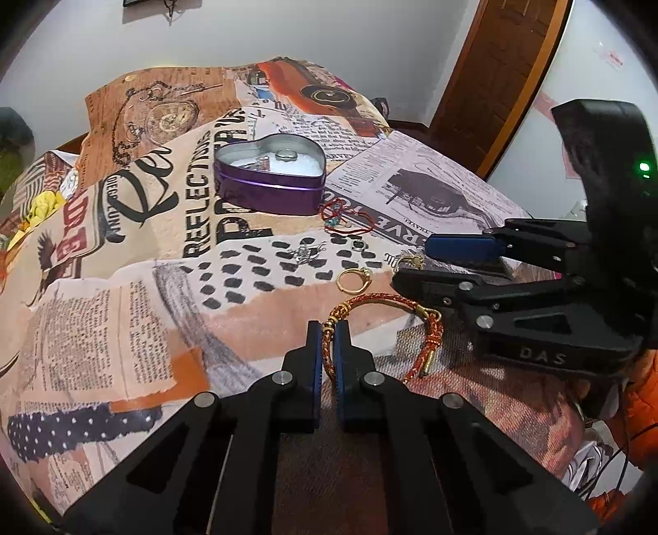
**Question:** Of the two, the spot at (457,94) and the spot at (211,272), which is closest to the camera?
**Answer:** spot at (211,272)

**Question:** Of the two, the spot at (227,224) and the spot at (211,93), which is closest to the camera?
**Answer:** spot at (227,224)

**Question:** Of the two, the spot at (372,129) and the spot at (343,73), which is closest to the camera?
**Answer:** spot at (372,129)

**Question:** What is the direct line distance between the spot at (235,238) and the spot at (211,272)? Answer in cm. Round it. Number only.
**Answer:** 3

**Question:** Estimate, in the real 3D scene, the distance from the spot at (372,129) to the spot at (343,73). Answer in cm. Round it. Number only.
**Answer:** 142

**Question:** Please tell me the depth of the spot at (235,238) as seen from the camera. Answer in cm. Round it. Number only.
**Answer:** 16

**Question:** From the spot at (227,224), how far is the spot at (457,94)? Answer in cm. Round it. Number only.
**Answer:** 223

